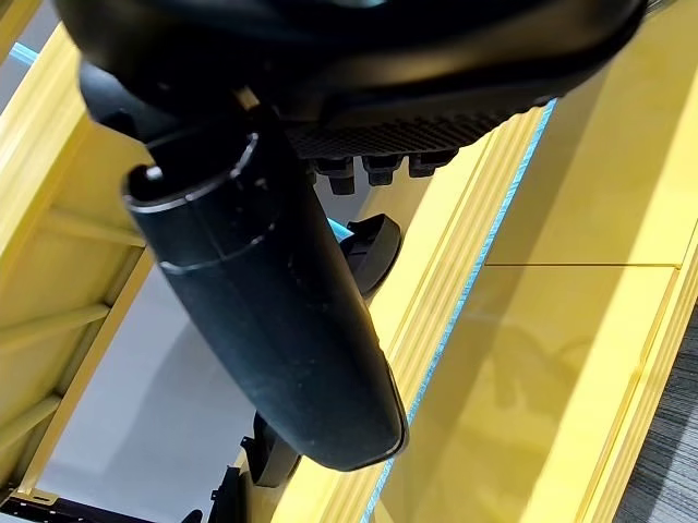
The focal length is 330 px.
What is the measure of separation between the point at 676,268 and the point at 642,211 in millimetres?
122

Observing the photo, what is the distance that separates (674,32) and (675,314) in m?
0.576

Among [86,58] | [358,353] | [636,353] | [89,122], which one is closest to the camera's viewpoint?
[86,58]

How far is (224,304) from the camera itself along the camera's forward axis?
0.066 m

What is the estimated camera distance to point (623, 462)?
1.370ft

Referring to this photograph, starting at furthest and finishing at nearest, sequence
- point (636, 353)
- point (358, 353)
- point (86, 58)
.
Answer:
point (636, 353) → point (358, 353) → point (86, 58)

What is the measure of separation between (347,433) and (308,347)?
0.098 ft

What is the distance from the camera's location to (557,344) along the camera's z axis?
562 mm

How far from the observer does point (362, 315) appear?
0.263 ft

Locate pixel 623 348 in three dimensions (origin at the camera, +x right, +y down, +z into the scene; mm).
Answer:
(395, 115, 473)

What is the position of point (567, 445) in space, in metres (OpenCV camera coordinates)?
(0.320, 0.258, 0.479)

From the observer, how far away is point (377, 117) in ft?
0.228

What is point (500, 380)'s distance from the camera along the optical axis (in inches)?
24.73

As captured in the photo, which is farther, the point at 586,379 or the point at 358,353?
the point at 586,379

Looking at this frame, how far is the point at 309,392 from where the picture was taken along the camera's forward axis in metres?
0.076

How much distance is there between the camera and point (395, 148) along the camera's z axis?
93 mm

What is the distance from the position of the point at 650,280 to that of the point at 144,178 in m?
0.639

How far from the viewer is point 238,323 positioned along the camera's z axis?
68mm

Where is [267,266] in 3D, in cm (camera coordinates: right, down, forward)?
(-1.6, -0.1, 6.5)

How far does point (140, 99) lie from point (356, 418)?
0.080m

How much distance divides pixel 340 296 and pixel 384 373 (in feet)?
0.084

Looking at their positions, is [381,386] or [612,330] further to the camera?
[612,330]

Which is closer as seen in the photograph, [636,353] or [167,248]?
[167,248]
